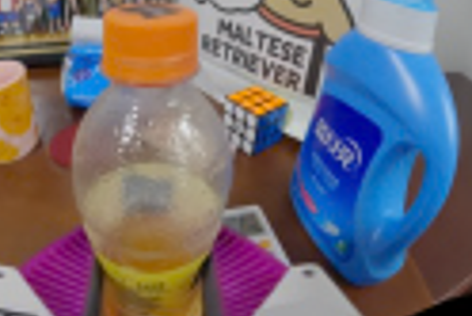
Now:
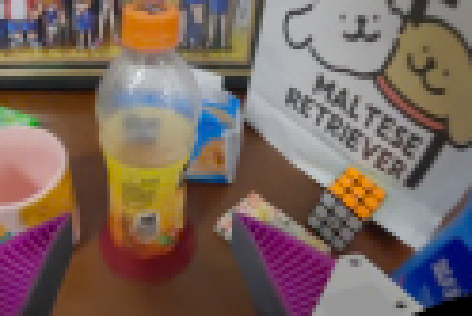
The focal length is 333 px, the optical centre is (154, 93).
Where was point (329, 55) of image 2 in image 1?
[223, 1]
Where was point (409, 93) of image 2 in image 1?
[284, 12]
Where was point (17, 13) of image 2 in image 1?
[4, 6]
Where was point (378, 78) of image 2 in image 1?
[260, 8]
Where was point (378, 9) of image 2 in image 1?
out of view
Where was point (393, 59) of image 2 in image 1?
out of view
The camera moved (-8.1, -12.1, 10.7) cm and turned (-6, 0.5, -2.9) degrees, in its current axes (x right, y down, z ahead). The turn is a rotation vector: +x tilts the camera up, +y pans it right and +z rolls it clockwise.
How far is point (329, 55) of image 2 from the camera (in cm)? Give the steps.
Same point in image 1: (223, 1)
Lens distortion: too large to triangulate
Depth ≈ 30.1 cm
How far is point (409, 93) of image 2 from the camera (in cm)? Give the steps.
Same point in image 1: (284, 12)
Lens distortion: too large to triangulate
Depth ≈ 23.6 cm
